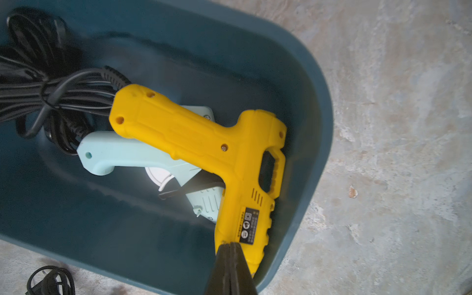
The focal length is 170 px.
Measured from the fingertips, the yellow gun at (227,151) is 0.054 metres away.
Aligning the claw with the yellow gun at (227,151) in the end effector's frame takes 0.002 metres to the left and 0.045 metres up.
